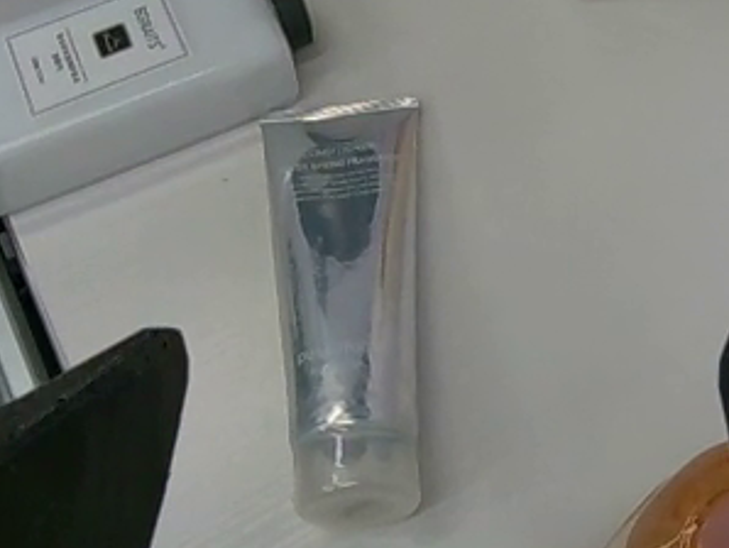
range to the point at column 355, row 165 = 43.7cm
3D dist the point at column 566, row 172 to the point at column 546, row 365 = 9.6cm
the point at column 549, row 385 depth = 40.6cm
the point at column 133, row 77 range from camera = 43.0cm
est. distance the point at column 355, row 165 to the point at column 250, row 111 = 6.1cm
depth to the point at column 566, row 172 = 44.5cm
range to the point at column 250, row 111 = 45.9cm
